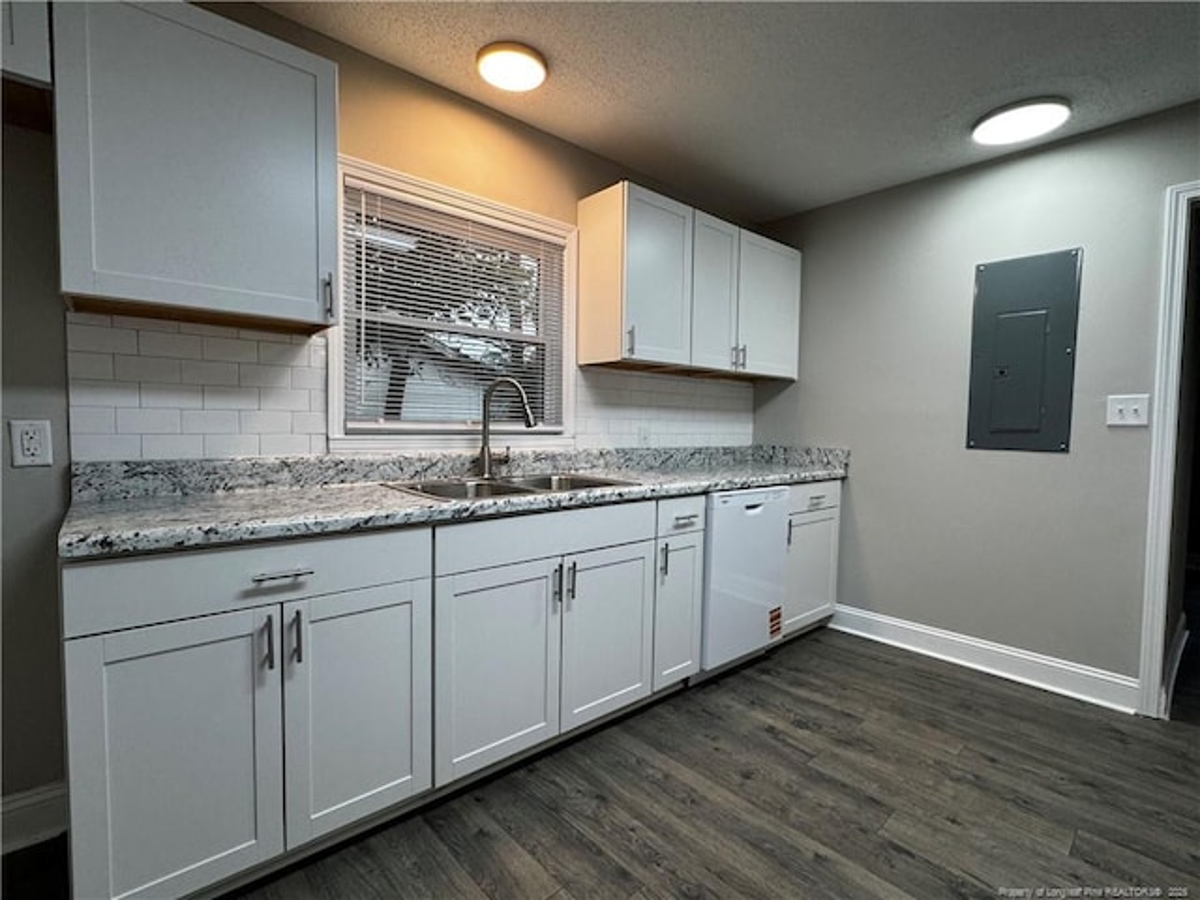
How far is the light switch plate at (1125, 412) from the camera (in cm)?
234.1
